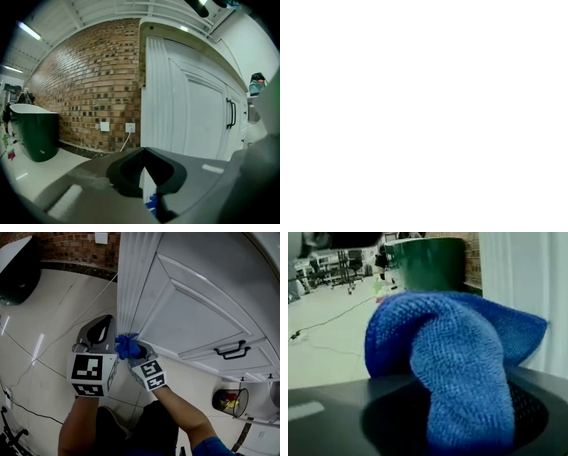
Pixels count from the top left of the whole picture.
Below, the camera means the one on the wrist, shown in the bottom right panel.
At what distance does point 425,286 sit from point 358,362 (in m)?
0.727

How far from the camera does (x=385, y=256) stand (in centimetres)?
243.0

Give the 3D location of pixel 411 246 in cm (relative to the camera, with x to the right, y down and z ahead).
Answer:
(-14.6, -64.7, 95.2)

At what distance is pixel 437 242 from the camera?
0.909 meters

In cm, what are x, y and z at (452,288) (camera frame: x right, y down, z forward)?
(18.4, -43.9, 121.5)

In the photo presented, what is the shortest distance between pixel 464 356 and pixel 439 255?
1.098 m

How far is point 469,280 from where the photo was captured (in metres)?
1.212

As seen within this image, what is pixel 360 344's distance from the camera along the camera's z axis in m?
0.874

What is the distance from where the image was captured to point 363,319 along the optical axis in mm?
1234

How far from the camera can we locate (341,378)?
2.094 feet

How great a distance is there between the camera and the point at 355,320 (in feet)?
4.106

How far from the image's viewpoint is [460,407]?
68mm

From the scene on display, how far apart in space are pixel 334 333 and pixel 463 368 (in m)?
1.182
